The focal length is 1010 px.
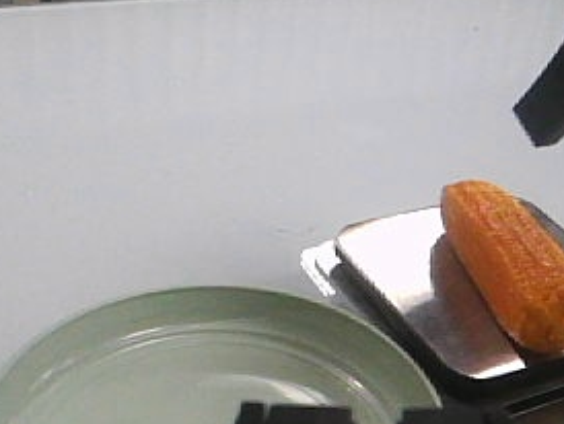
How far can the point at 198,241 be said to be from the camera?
60.6 cm

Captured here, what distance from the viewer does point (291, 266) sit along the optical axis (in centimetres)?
58.9

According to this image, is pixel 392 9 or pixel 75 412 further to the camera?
pixel 392 9

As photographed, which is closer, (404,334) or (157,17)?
(404,334)

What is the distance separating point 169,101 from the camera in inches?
30.08

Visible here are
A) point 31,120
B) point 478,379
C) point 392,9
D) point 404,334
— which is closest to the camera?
point 478,379

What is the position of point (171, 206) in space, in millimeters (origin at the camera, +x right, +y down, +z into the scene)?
(-68, -3, 637)

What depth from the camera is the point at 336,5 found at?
3.180 feet

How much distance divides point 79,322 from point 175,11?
488 mm

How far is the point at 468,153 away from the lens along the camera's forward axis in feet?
2.397

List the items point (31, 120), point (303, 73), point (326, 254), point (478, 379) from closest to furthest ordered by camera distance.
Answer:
point (478, 379) < point (326, 254) < point (31, 120) < point (303, 73)

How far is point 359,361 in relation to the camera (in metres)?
0.493

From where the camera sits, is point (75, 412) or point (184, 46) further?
point (184, 46)

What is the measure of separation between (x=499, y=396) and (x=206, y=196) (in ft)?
0.839

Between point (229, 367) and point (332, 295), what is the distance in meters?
0.084

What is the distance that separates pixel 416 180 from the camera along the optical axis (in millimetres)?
689

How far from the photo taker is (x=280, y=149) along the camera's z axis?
0.714 meters

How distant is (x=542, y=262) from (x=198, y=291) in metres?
0.172

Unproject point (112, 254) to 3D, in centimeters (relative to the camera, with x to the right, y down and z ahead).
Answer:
(-9.6, 2.4, 58.9)

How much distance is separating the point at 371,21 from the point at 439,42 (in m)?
0.069

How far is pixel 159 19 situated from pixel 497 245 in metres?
0.494

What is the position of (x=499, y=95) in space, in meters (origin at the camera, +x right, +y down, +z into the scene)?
(0.179, -0.096, 0.824)

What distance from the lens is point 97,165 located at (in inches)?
26.61
